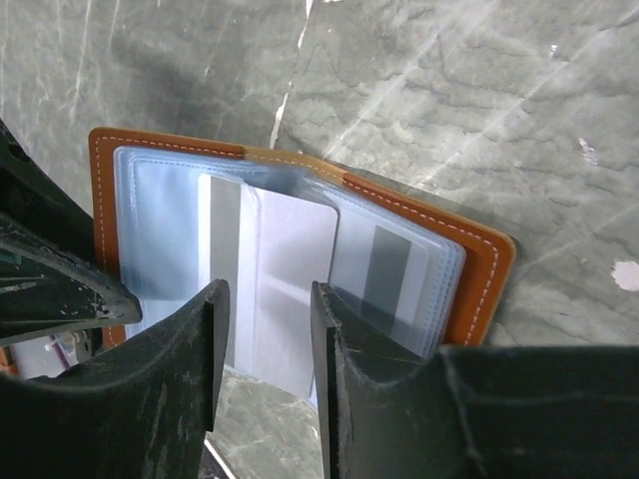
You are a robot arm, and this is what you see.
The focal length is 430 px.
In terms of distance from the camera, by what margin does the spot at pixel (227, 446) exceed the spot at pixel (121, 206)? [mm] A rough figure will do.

around 90 mm

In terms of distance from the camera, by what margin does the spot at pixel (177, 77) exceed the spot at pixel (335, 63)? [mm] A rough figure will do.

around 59 mm

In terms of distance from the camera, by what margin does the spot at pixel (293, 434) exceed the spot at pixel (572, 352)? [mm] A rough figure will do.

around 172 mm

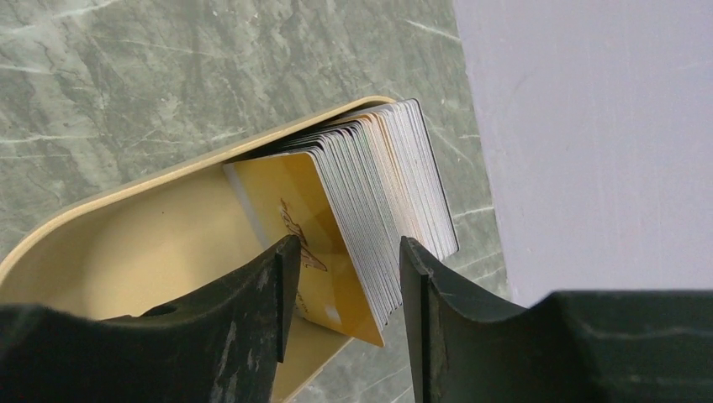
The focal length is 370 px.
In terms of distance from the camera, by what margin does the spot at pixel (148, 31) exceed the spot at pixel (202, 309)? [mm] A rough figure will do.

around 72 mm

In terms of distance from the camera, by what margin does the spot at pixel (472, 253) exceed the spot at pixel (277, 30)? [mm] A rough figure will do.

around 131 mm

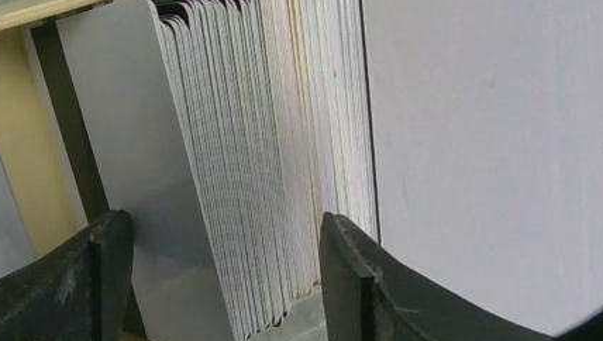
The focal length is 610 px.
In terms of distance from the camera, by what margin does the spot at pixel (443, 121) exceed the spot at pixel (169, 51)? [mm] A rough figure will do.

around 121 mm

